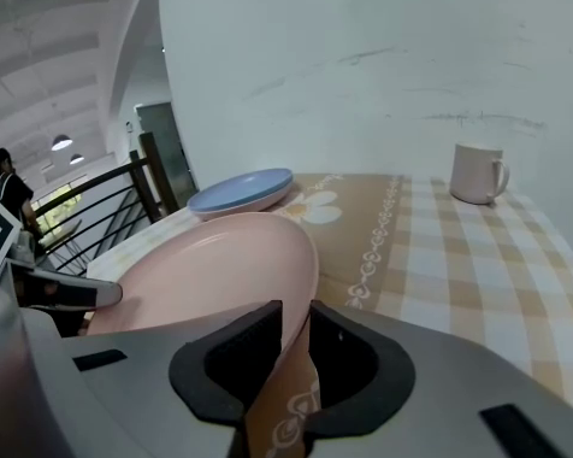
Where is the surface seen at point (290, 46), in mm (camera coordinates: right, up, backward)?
(6, 493, -357)

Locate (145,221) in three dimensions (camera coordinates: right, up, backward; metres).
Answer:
(-1.846, 0.072, -2.052)

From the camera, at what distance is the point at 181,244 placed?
24.2 centimetres

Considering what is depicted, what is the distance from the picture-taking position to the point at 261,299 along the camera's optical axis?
16.6cm

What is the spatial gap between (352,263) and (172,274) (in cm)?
21.9

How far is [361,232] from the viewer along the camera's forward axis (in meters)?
0.234

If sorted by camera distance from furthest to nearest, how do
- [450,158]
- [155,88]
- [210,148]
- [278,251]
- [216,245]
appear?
[155,88] > [210,148] > [450,158] > [216,245] > [278,251]

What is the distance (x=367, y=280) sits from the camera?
166 millimetres

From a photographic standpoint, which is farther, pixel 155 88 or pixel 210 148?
pixel 155 88

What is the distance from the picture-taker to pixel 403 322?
12.2cm

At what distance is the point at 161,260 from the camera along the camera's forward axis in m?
0.224

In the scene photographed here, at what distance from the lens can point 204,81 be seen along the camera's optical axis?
23.65 inches

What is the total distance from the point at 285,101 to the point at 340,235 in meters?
0.450

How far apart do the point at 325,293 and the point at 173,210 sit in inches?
90.22

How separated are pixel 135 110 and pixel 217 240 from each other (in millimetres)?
4896

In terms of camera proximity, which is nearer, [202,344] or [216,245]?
[202,344]

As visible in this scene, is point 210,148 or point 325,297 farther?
point 210,148

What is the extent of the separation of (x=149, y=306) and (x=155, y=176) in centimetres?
211.3

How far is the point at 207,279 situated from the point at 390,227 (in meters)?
0.243

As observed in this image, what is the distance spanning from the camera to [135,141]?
3100 millimetres

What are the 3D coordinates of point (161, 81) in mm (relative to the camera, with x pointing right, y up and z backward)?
(-2912, 3296, -2939)

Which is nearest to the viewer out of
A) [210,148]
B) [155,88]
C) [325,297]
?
[325,297]

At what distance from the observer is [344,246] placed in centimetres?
21.8
